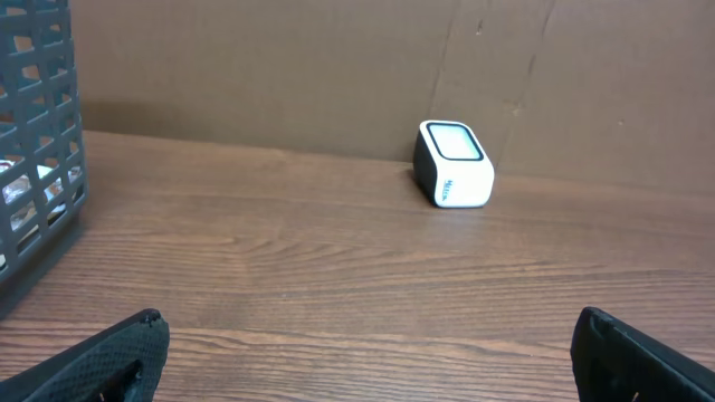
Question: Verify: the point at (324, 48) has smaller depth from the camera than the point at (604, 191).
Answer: Yes

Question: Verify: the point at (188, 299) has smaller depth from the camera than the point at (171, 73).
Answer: Yes

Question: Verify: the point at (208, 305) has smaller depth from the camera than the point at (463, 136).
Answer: Yes

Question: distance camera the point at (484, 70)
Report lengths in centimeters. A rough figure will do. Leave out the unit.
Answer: 57

